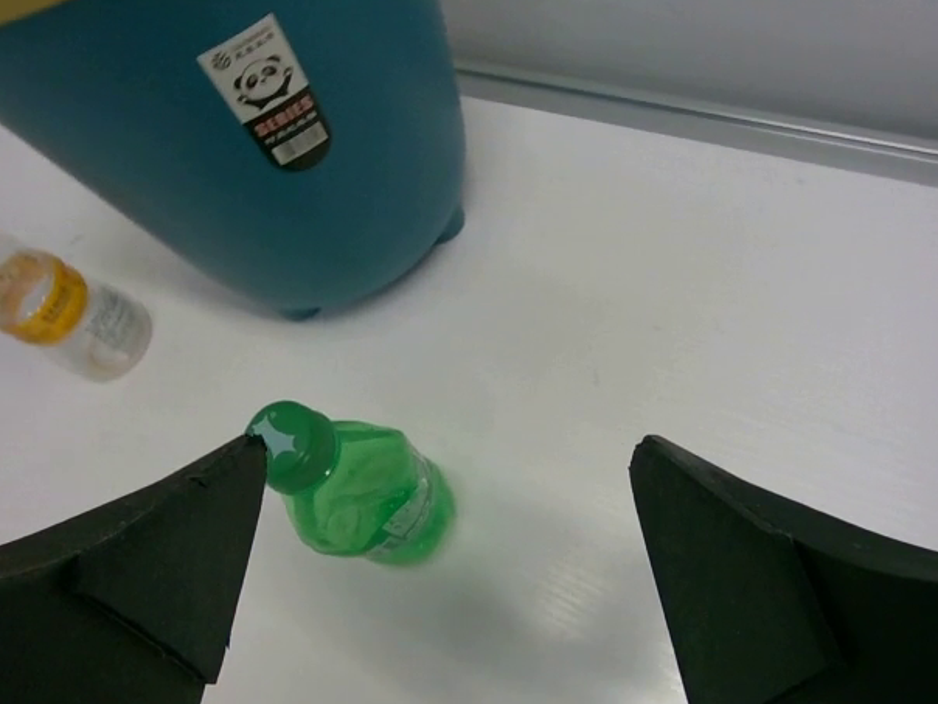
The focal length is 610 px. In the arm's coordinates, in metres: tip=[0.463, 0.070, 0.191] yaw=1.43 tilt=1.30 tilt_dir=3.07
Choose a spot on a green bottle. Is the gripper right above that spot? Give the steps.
Green bottle: at (365, 496)
Spot straight below the gripper: (536, 559)
Offset right in the picture ≈ -0.058 m
Offset up in the picture ≈ 0.014 m
Picture right, in the arm's axes = (cos(yaw), sin(yaw)) = (cos(1.43), sin(1.43)) = (0.140, 0.990)
Picture up, in the arm's axes = (-sin(yaw), cos(yaw)) = (-0.990, 0.140)
Move = offset right × picture right + offset up × picture up = -0.058 × (0.140, 0.990) + 0.014 × (-0.990, 0.140) = (-0.022, -0.055) m
Target = tip + move = (0.463, 0.070) + (-0.022, -0.055) = (0.441, 0.015) m
Length of the move = √((-0.022)² + (-0.055)²) = 0.059 m
Lined up (within 0.02 m)? 0.059 ≥ 0.02, so no
